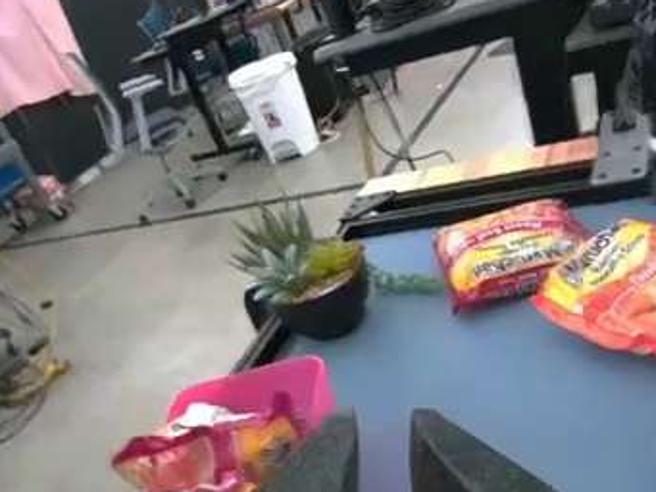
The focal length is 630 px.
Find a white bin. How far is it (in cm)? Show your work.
Position in the image: (268, 89)
Opposite edges: (259, 60), (287, 156)
Apparent size = √((287 - 259)² + (156 - 60)²) = 100 px
True size ≈ 63.2 cm
Distance from the camera = focal length · true size / apparent size = 630 · 63.2 / 100 = 398.2 cm
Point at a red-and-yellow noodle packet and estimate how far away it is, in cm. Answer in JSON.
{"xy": [653, 275], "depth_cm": 45.2}
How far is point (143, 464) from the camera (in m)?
0.360
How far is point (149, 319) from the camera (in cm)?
301.5
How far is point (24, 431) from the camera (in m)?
2.563
